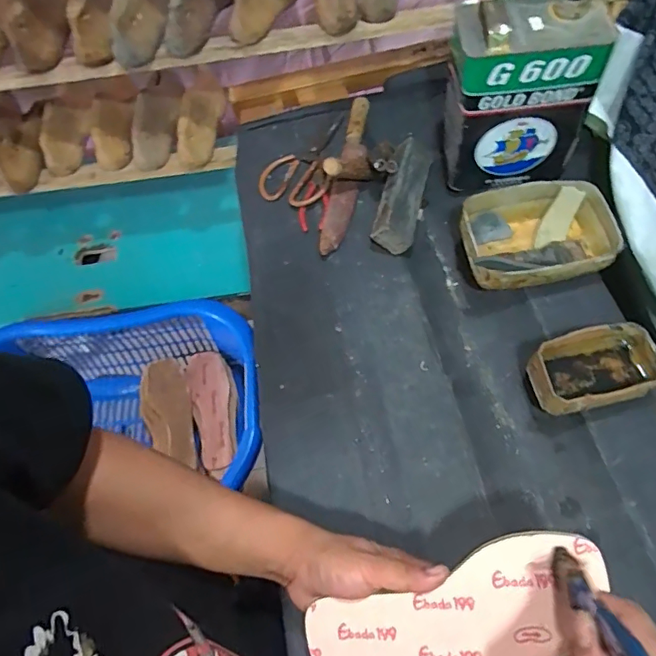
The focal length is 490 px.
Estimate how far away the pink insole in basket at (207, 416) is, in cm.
100.3
